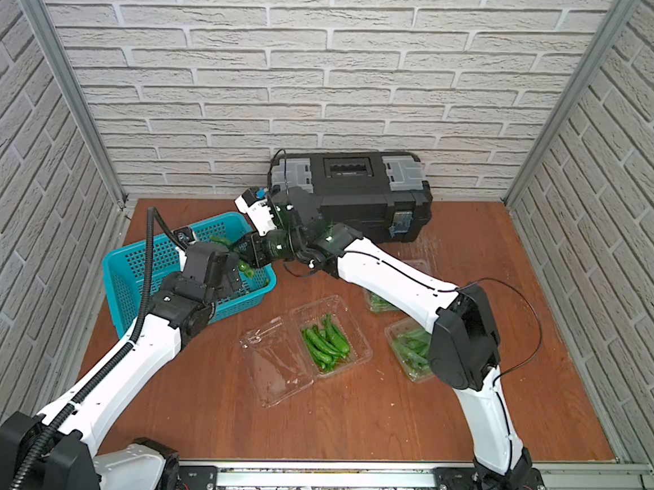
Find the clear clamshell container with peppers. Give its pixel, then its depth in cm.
(291, 350), 96.0 cm
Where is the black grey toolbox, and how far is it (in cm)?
(388, 193), 100.9 cm
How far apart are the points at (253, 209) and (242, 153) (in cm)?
42.8
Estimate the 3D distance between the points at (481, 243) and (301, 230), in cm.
67.3
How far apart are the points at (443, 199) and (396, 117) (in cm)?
34.2
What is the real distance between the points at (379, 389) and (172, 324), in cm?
52.1
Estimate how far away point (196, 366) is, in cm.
90.4
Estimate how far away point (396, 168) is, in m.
1.06
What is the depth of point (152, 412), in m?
0.84
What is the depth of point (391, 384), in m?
0.89
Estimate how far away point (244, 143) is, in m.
1.13
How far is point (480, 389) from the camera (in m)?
0.57
